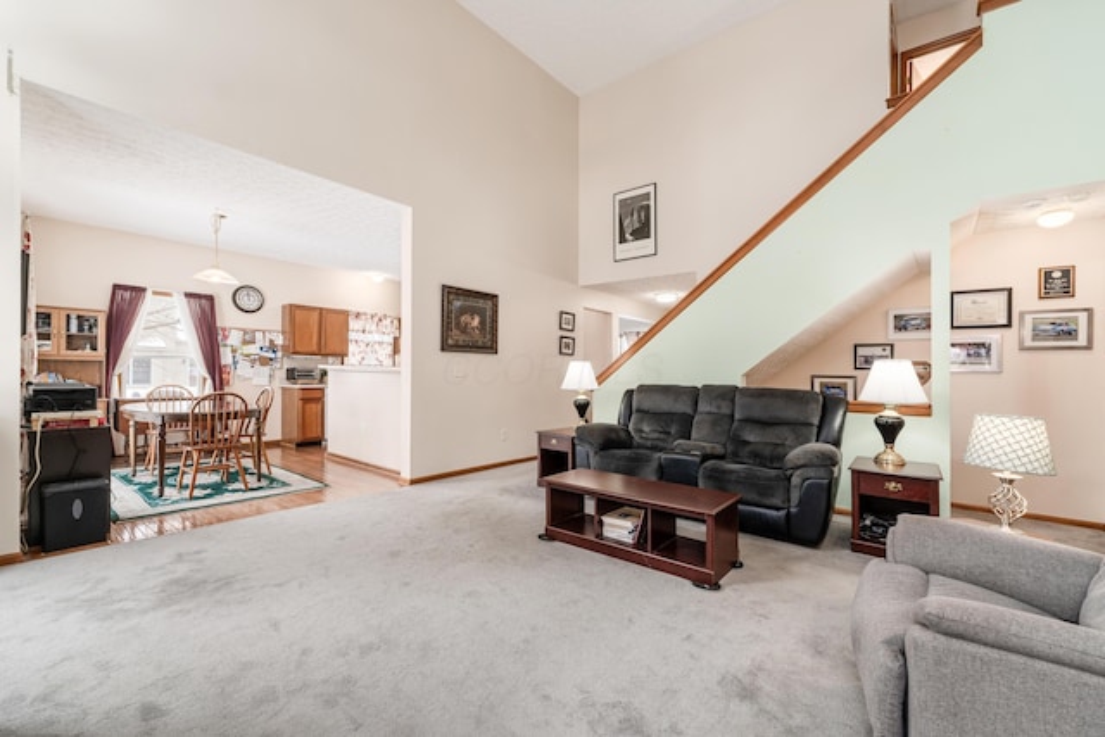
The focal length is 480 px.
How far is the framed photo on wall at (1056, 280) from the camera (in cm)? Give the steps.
Endpoints: (1038, 282), (1075, 282)
True span ≈ 28.1 cm
Span in pixels = 1075 - 1038 = 37 px
Depth = focal length · true span / span in pixels = 480 · 28.1 / 37 = 364.5 cm
